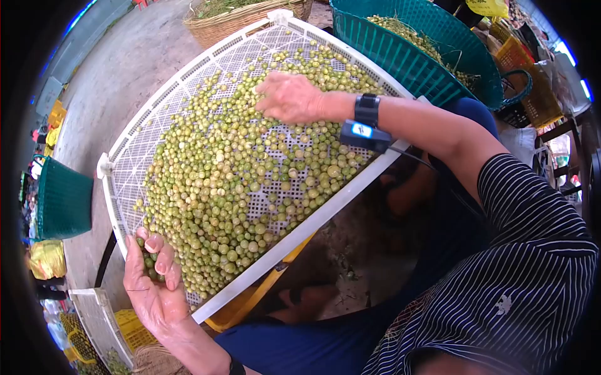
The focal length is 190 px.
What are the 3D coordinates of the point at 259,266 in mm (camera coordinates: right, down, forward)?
(-88, 114, 302)

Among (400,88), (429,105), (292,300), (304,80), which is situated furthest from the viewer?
(292,300)

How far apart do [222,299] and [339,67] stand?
581 millimetres

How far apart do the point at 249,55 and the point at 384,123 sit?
1.454 ft

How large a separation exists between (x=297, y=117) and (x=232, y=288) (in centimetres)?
31.9

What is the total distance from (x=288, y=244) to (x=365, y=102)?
0.250 metres

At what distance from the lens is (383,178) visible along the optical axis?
2.131ft

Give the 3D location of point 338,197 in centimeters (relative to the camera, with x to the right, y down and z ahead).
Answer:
(4.5, -0.1, 31.8)

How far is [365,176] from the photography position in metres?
0.323

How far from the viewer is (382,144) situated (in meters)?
0.249

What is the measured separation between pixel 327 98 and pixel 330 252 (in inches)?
20.03

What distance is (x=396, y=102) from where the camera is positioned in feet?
0.780

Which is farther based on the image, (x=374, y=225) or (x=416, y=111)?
(x=374, y=225)

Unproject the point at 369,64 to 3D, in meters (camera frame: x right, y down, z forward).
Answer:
(0.140, -0.328, 0.371)

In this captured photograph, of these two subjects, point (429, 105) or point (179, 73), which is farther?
point (179, 73)

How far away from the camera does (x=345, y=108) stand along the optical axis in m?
0.276

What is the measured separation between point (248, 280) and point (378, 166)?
301 mm

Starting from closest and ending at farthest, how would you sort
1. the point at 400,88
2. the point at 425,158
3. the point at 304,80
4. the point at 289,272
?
the point at 304,80 < the point at 400,88 < the point at 425,158 < the point at 289,272

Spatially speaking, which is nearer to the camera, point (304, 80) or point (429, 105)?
point (429, 105)

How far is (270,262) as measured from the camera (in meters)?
0.303

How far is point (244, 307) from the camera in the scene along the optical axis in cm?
33.9

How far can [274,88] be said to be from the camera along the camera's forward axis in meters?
0.285

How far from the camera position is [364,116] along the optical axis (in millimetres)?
259
